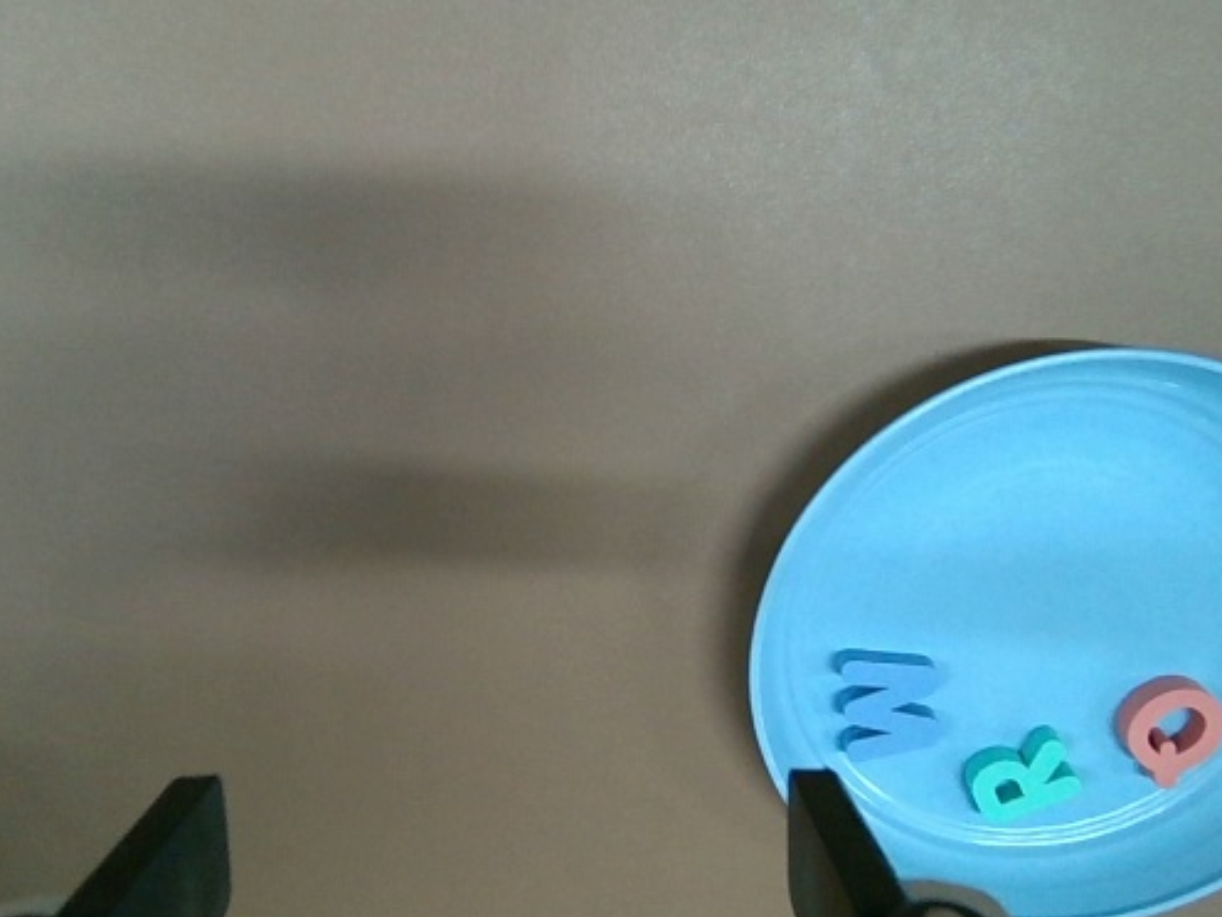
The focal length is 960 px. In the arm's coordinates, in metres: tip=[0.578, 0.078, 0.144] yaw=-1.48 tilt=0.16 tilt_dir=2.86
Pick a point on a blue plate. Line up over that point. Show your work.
Blue plate: at (1085, 526)
Spot straight below the gripper: (559, 503)
Offset right in the image ~ 0.165 m
Offset up in the image ~ -0.007 m
Image right, in the arm's axes = (cos(yaw), sin(yaw)) = (cos(-1.48), sin(-1.48)) = (0.091, -0.996)
Image up, in the arm's axes = (-sin(yaw), cos(yaw)) = (0.996, 0.091)
Move = offset right * image right + offset up * image up = 0.165 * (0.091, -0.996) + (-0.007) * (0.996, 0.091) = (0.008, -0.165) m
Goal = tip + move = (0.578, 0.078) + (0.008, -0.165) = (0.586, -0.087) m
Distance to move = sqrt(0.008**2 + (-0.165)**2) = 0.165 m
Lined up before the move (within 0.02 m)? 0.165 >= 0.02, so no
